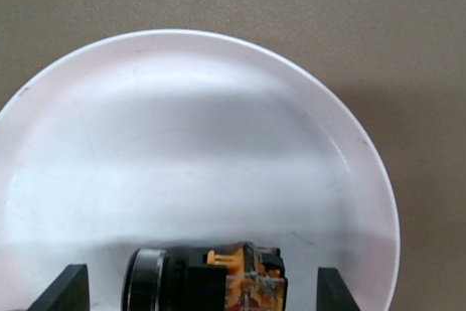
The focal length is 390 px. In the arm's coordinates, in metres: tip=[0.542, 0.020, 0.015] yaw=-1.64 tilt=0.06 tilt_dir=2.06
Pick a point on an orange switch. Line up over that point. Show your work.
Orange switch: at (209, 300)
Going straight down, the gripper lands at: (206, 277)
Error right in the picture ~ 0.001 m
Error up in the picture ~ -0.006 m
Picture right, in the arm's axes = (cos(yaw), sin(yaw)) = (cos(-1.64), sin(-1.64)) = (-0.069, -0.998)
Picture up, in the arm's axes = (-sin(yaw), cos(yaw)) = (0.998, -0.069)
Move = error right * picture right + error up * picture up = 0.001 * (-0.069, -0.998) + (-0.006) * (0.998, -0.069) = (-0.006, -0.001) m
Goal = tip + move = (0.542, 0.020) + (-0.006, -0.001) = (0.536, 0.019) m
Distance to move = sqrt((-0.006)**2 + (-0.001)**2) = 0.006 m
Lined up before moving (within 0.02 m)? 0.006 < 0.02, so yes
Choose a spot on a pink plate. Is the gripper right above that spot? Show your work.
Pink plate: at (180, 145)
Going straight down, the gripper lands at: (206, 277)
Error right in the picture ~ -0.013 m
Error up in the picture ~ 0.053 m
Picture right, in the arm's axes = (cos(yaw), sin(yaw)) = (cos(-1.64), sin(-1.64)) = (-0.069, -0.998)
Picture up, in the arm's axes = (-sin(yaw), cos(yaw)) = (0.998, -0.069)
Move = error right * picture right + error up * picture up = -0.013 * (-0.069, -0.998) + 0.053 * (0.998, -0.069) = (0.054, 0.009) m
Goal = tip + move = (0.542, 0.020) + (0.054, 0.009) = (0.596, 0.029) m
Distance to move = sqrt(0.054**2 + 0.009**2) = 0.055 m
Lined up (within 0.02 m)? 0.055 >= 0.02, so no
